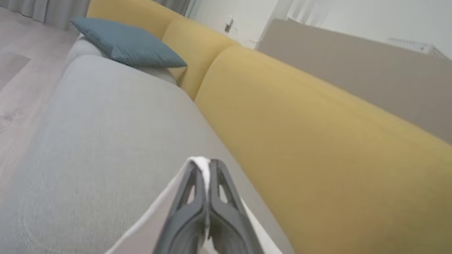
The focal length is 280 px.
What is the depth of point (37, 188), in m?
0.43
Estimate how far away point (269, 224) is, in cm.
64.2
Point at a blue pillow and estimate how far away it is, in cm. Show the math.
Location: (126, 45)
Edges: (75, 27), (186, 64)
Size in the image = √((186 - 75)² + (64 - 27)²) = 117 px
Actual size ≈ 61.7 cm
Depth = focal length · actual size / size in the image = 280 · 61.7 / 117 = 147.7 cm
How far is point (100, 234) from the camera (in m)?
0.40
